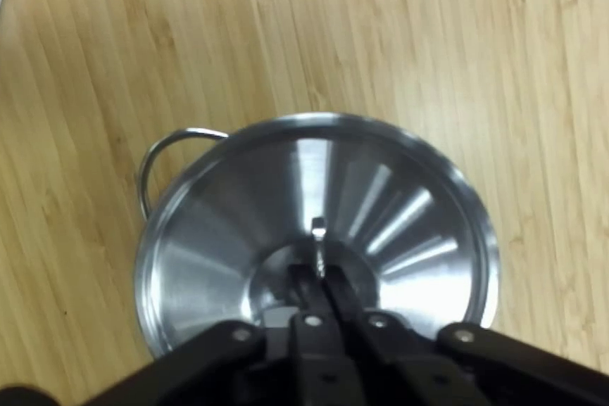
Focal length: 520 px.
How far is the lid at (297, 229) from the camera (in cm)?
17.2
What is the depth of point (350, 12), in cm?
22.4
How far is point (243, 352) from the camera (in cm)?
11.3
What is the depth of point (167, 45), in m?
0.23
